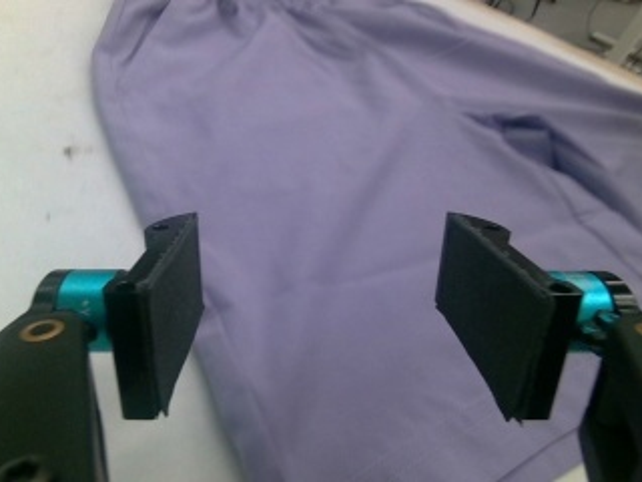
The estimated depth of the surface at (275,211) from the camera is 198 mm.
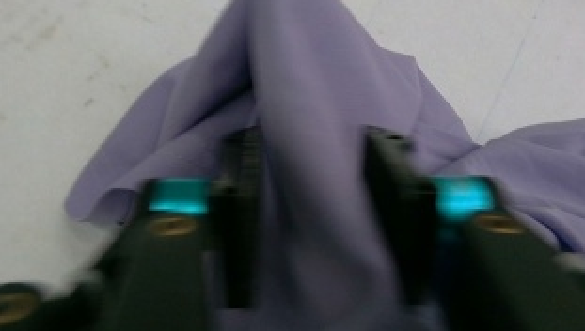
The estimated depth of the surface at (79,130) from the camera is 165 mm.
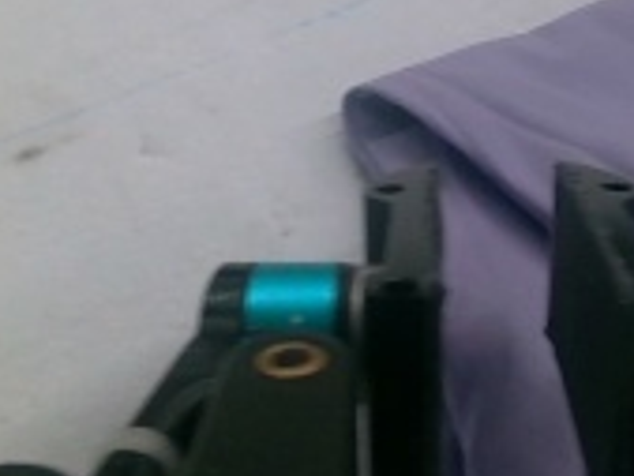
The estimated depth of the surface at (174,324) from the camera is 129 mm.
